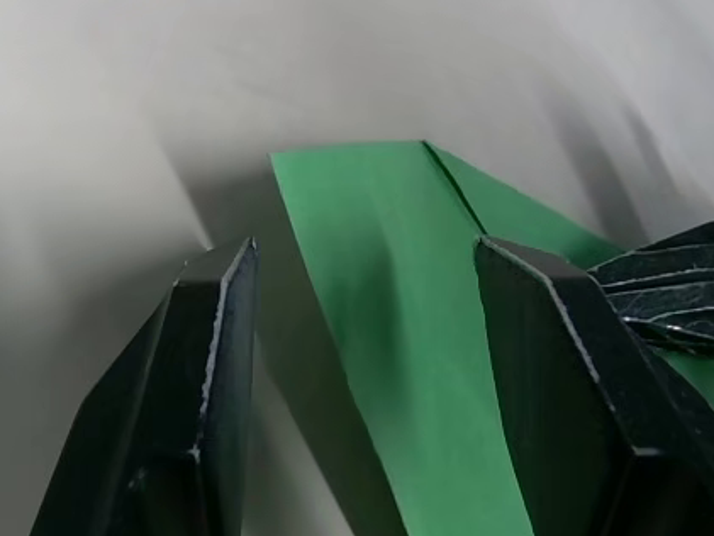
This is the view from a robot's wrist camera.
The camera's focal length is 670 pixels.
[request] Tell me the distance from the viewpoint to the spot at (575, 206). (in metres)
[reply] 0.190 m.
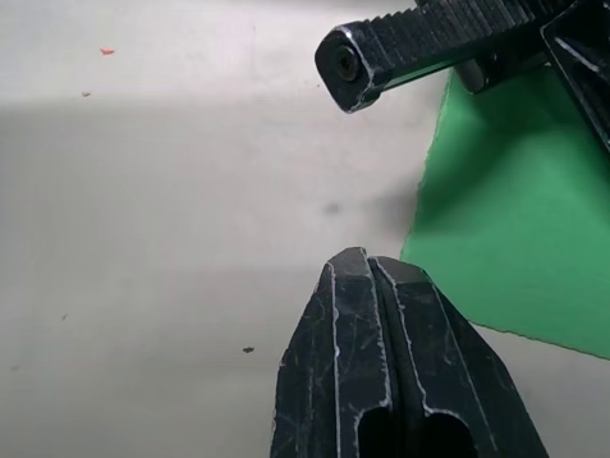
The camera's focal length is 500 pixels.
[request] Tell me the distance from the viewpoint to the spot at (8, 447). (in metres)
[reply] 0.099 m.
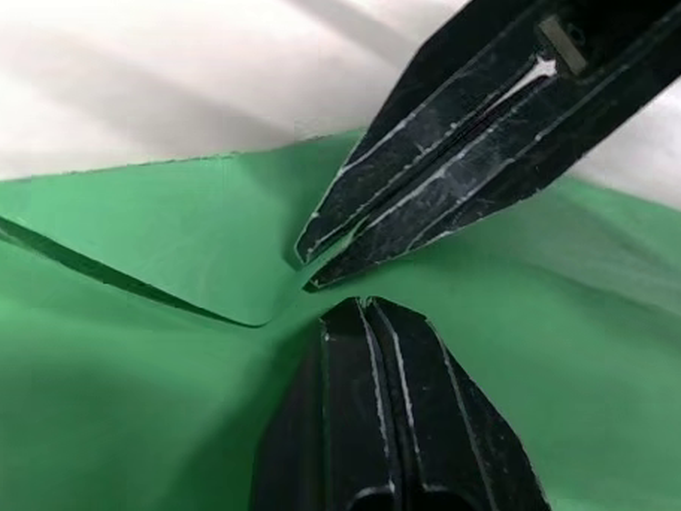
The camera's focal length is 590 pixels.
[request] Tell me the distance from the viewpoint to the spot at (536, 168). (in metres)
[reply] 0.093 m.
